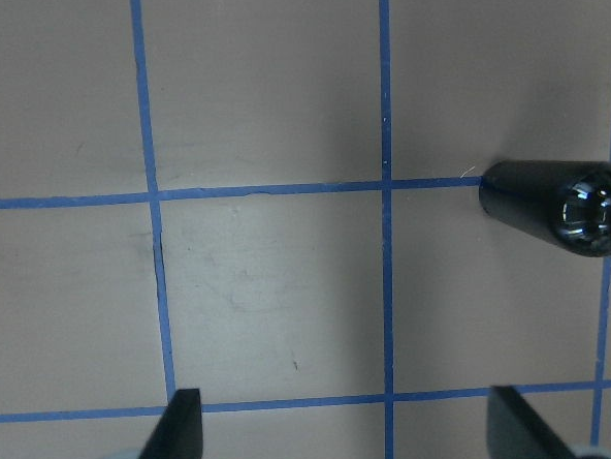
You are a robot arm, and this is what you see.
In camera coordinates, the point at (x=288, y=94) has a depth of 19 in.
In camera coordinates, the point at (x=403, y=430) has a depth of 21 in.
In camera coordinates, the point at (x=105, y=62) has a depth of 18 in.
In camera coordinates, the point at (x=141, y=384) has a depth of 21 in.
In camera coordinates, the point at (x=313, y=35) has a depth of 18 in.
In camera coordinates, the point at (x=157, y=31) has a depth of 18 in.
